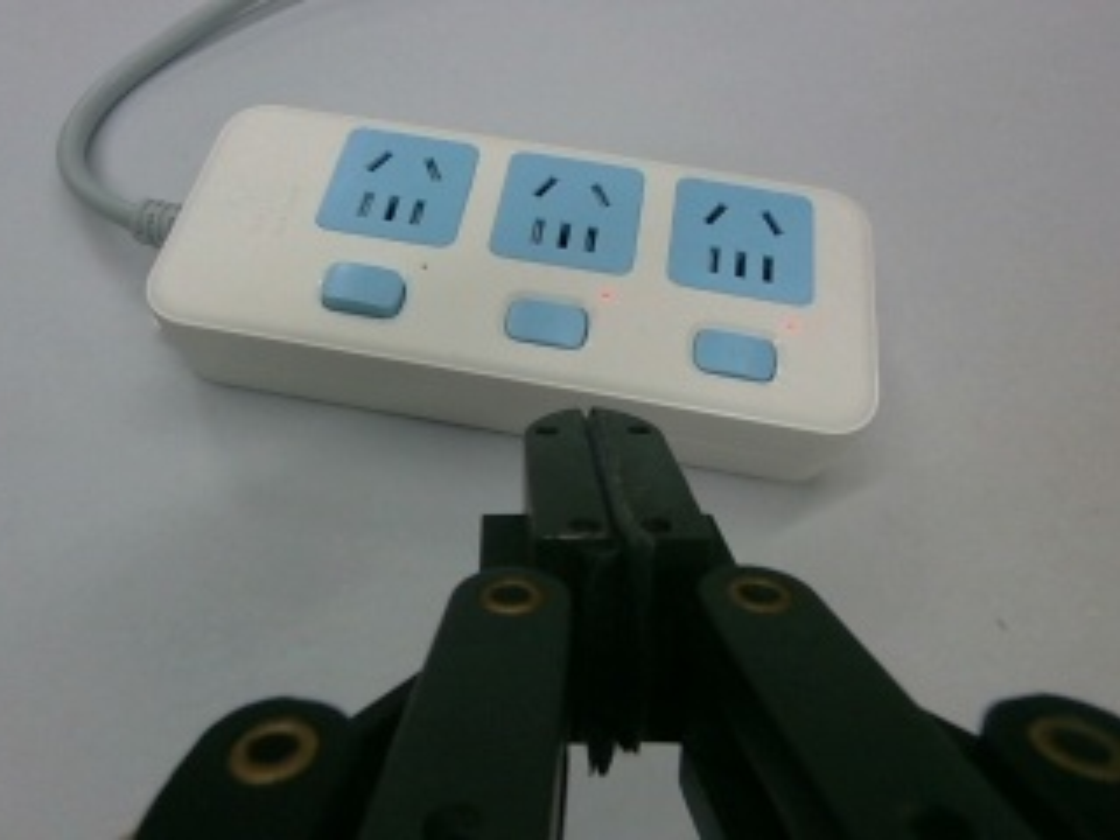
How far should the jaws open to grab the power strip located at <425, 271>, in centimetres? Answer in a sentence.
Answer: A gripper closing on the power strip located at <425, 271> needs an opening of about 7.2 centimetres.
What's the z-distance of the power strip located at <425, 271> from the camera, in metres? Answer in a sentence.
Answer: The distance from the camera to the power strip located at <425, 271> is 0.174 metres.
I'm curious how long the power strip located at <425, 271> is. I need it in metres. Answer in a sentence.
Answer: In the real world, the longest dimension of the power strip located at <425, 271> is about 0.163 metres.
